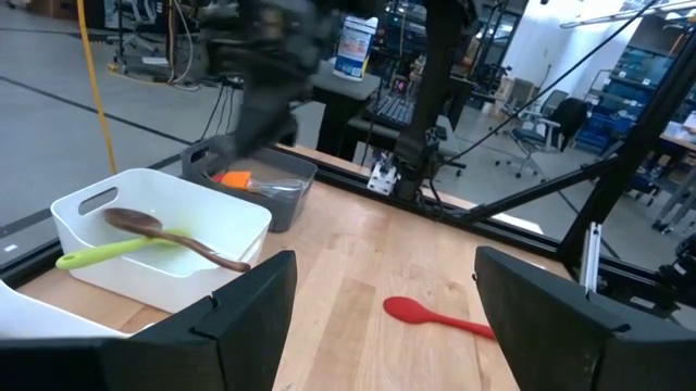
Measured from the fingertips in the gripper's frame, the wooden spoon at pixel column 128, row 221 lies 28 cm to the left, 11 cm down and 29 cm forward.
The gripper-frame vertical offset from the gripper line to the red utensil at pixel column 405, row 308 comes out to 24 cm down.
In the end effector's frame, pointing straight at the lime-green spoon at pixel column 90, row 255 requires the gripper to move down.
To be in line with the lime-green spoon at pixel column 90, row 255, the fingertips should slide 23 cm to the left.
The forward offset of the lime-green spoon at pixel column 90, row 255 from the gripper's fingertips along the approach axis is 17 cm.
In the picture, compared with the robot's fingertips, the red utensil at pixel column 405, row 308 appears lower.
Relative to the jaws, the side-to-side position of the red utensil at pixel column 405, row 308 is 6 cm to the right.
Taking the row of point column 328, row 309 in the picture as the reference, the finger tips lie above it.
